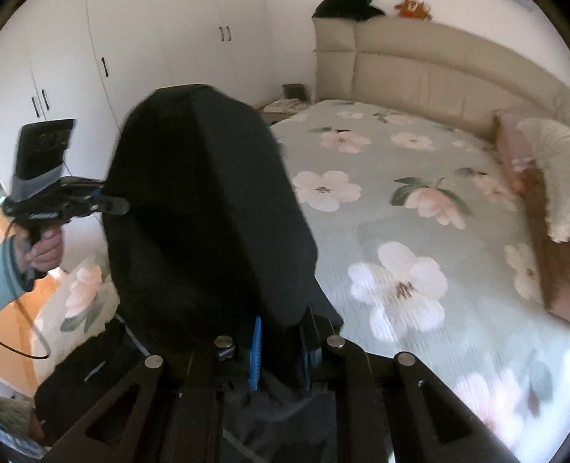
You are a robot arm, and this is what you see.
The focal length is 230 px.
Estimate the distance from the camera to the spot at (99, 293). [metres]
0.399
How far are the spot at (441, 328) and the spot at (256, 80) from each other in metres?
1.892
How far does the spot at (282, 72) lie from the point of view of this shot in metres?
1.582
